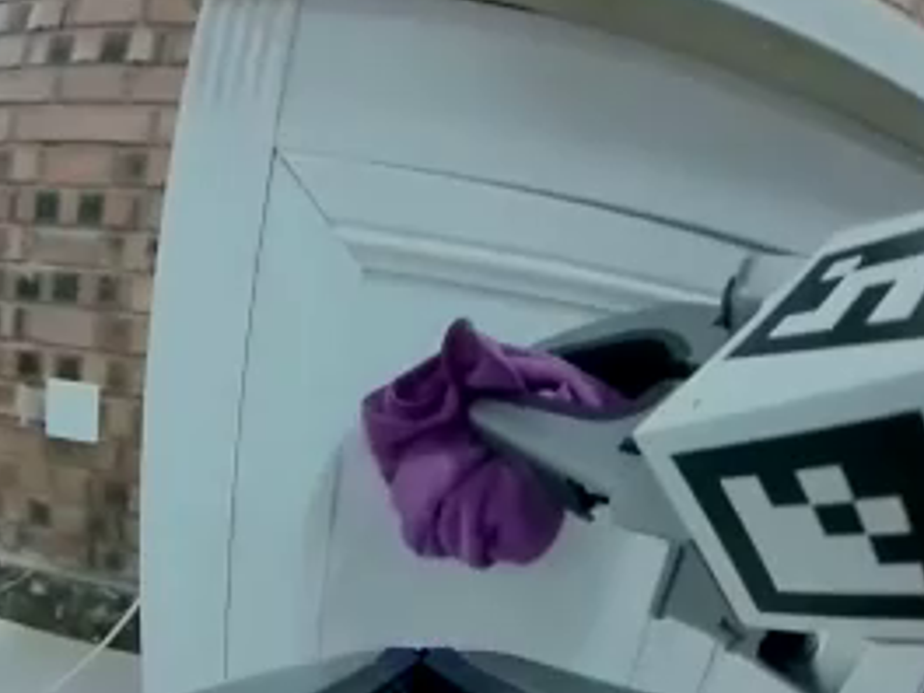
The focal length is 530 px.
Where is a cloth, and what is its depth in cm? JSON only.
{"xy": [467, 446], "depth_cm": 22.7}
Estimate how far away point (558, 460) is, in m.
0.174
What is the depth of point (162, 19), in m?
0.622
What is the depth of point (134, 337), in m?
0.701
